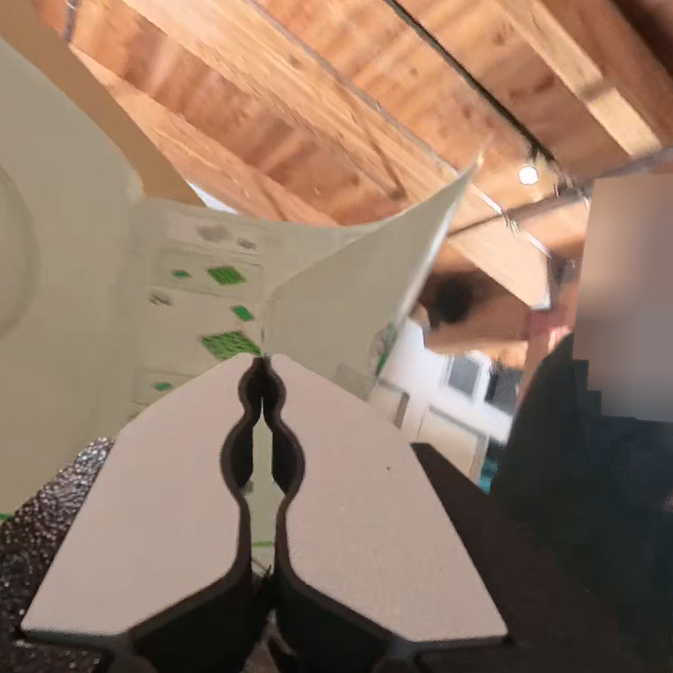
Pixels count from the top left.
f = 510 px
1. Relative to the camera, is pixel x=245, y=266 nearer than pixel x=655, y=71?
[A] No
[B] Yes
[B]
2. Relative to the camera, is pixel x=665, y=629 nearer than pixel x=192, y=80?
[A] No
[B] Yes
[B]
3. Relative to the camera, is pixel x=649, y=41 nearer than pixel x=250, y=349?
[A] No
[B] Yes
[A]
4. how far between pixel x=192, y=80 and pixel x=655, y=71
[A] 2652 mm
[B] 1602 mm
[A]
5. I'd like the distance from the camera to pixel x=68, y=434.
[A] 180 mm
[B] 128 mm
[A]
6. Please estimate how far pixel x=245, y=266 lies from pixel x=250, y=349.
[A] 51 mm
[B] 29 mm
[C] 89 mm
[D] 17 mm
[A]
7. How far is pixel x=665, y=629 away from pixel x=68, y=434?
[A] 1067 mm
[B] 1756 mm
[A]
